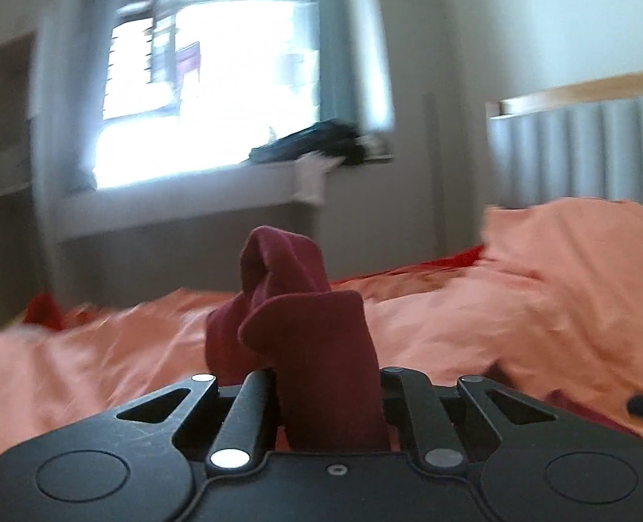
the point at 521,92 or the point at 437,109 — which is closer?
the point at 521,92

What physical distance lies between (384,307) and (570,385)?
0.408m

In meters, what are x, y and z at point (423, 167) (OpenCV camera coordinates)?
(0.575, -0.531, 1.969)

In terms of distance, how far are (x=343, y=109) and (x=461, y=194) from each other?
3.055 feet

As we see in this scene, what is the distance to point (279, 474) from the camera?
5.7 centimetres

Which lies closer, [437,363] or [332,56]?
[437,363]

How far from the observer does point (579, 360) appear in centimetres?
39.7

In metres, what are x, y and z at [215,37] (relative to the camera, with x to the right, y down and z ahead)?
(-0.837, -1.727, 2.356)

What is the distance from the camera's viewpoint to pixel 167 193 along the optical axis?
5.337 feet

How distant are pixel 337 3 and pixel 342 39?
1.002 ft

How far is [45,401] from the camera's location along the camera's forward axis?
43.7 centimetres

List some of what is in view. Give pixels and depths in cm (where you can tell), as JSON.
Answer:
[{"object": "grey padded headboard", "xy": [626, 150], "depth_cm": 84.3}, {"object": "garment", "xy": [319, 330]}]

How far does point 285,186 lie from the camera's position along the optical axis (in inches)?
70.00

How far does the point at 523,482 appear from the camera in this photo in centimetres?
5.0

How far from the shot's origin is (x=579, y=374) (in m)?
0.380

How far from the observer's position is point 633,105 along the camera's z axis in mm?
777

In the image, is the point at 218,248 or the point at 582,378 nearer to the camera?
the point at 582,378

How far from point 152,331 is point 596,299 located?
0.809 meters
